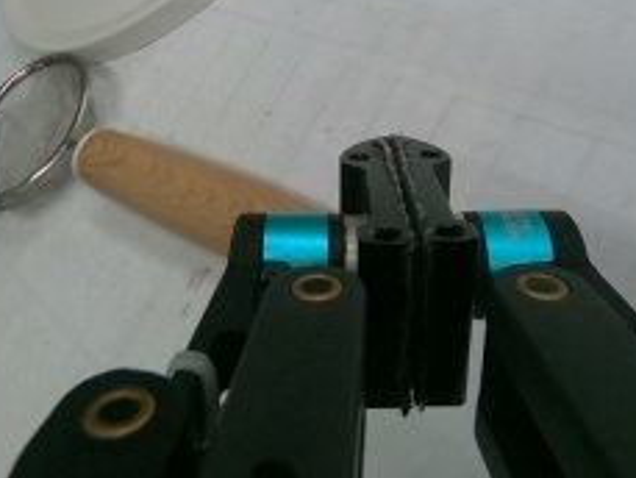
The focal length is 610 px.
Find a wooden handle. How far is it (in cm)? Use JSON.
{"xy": [190, 193], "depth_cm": 17.8}
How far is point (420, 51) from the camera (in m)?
0.175
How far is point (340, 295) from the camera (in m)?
0.067
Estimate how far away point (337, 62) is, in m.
0.190
